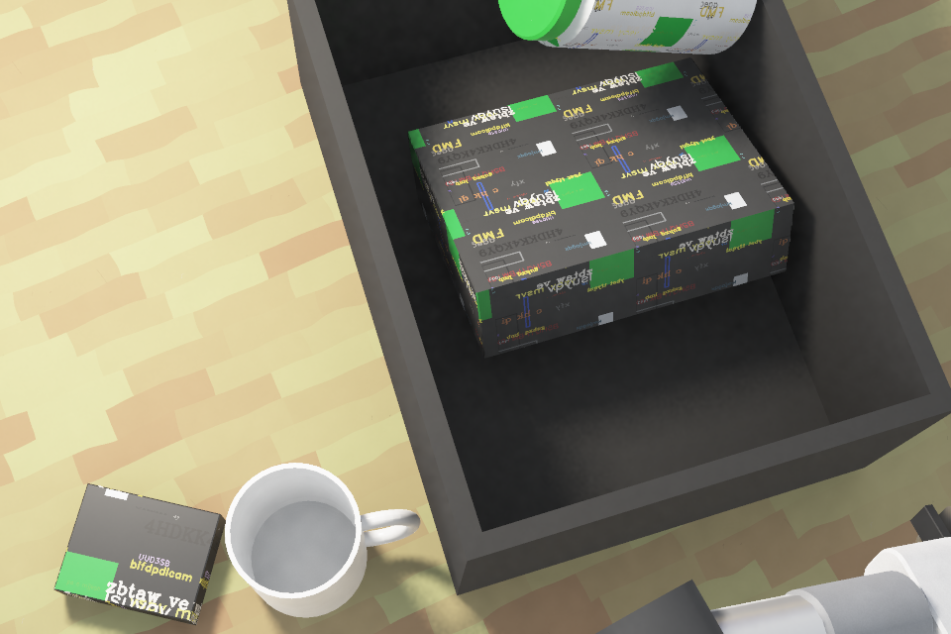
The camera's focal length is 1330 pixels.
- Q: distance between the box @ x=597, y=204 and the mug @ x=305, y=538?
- Looks like 297 mm.
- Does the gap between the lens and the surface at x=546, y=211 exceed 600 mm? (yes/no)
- Yes
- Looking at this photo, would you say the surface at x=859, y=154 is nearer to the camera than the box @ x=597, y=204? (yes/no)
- No
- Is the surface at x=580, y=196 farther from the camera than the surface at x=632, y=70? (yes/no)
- No
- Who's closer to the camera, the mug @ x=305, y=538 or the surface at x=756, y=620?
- The nearer one is the surface at x=756, y=620.
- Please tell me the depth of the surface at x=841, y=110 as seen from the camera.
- Its depth is about 1023 mm.
